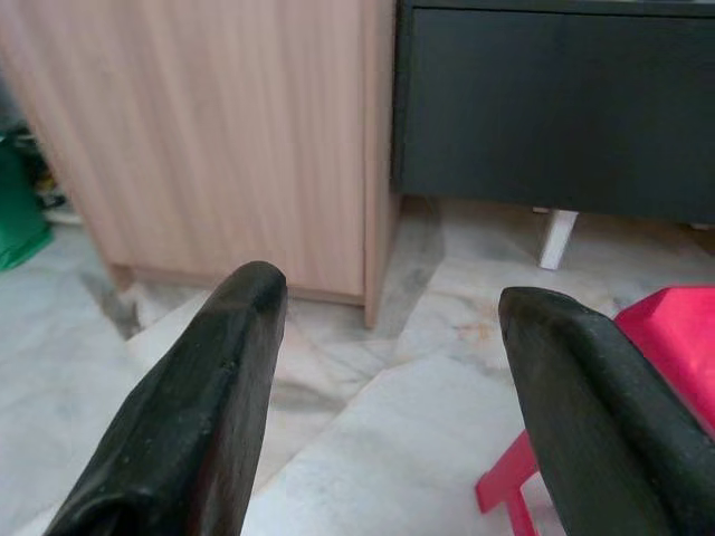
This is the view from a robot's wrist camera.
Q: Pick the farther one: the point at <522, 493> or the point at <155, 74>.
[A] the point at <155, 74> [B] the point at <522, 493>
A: A
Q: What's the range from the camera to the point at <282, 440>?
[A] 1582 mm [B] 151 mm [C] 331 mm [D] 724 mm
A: D
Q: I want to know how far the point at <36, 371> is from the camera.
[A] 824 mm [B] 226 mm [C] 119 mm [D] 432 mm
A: A
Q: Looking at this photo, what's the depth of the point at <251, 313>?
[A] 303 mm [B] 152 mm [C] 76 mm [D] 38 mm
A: C
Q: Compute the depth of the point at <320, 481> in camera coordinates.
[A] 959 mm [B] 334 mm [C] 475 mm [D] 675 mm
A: D
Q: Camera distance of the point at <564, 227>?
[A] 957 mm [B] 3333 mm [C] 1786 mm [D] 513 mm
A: A
